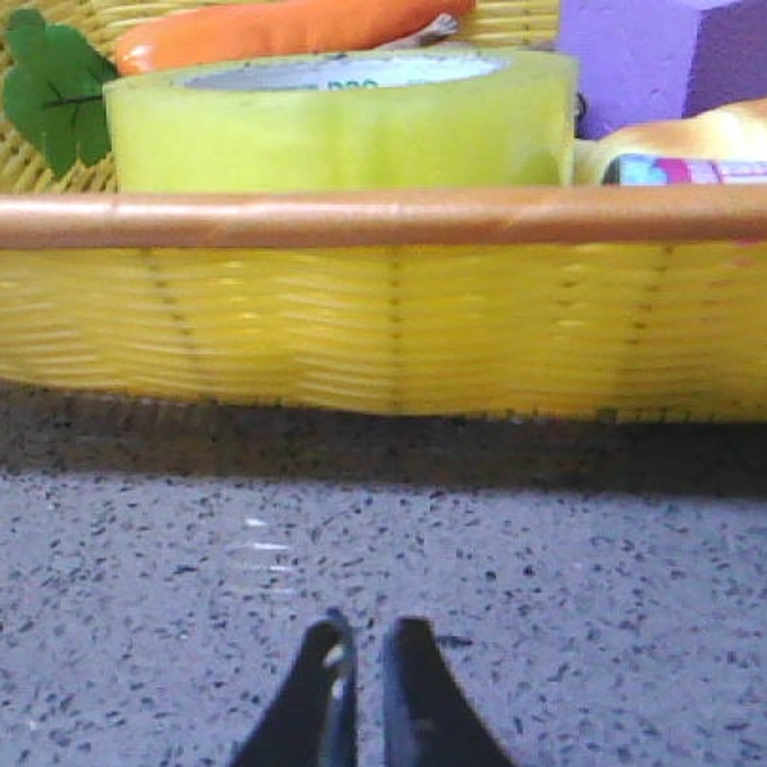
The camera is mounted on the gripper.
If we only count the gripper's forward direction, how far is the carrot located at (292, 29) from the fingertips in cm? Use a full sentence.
The forward distance from the fingertips along the approach axis to the carrot located at (292, 29) is 27 centimeters.
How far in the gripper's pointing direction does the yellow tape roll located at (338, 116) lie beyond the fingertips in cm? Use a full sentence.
Along where the gripper points, the separation between its tips and the yellow tape roll located at (338, 116) is 9 centimeters.
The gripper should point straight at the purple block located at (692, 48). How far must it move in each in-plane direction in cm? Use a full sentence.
Depth aside, aligning with the purple block located at (692, 48) needs a move of 10 centimeters to the right and 8 centimeters up.
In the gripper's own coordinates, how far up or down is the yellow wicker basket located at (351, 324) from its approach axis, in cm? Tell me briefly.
Move the gripper 3 centimeters up.
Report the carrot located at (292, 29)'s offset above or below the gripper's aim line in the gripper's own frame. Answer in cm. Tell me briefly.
It's 9 centimeters up in the gripper's frame.
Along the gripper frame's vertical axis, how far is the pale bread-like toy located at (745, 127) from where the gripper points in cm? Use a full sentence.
Viewed through the wrist-mounted camera, the pale bread-like toy located at (745, 127) is displaced vertically from the gripper's boresight by 6 centimeters up.
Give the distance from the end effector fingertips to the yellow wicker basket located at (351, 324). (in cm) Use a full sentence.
Distance from the claw tips to the yellow wicker basket located at (351, 324) is estimated at 8 centimeters.
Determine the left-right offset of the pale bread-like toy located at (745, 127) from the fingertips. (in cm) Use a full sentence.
Lining my fingers up with the pale bread-like toy located at (745, 127) takes a sideways move of 10 centimeters to the right.
